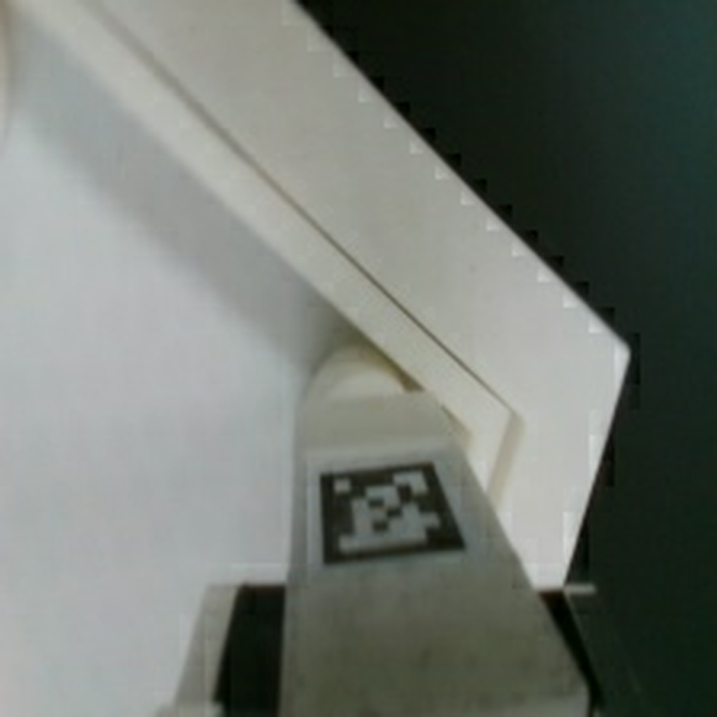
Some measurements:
Comparing how far the spot at column 513, row 158 and the spot at column 353, row 88 are from the camera, the nearer is the spot at column 353, row 88.
The depth of the spot at column 667, row 353 exceeds that of the spot at column 164, row 110 by 0.046 meters.
The segment joining the spot at column 443, row 126 and the spot at column 353, row 88 has a length of 0.039 meters.
In this image, the depth of the spot at column 443, row 126 is roughly 0.139 meters.
From where the picture was taken, the spot at column 641, row 459 is about 0.154 meters away.
The spot at column 59, row 536 appears at a camera distance of 0.135 meters.
The actual distance between the spot at column 513, row 158 and the spot at column 641, row 459 is close to 0.066 meters.
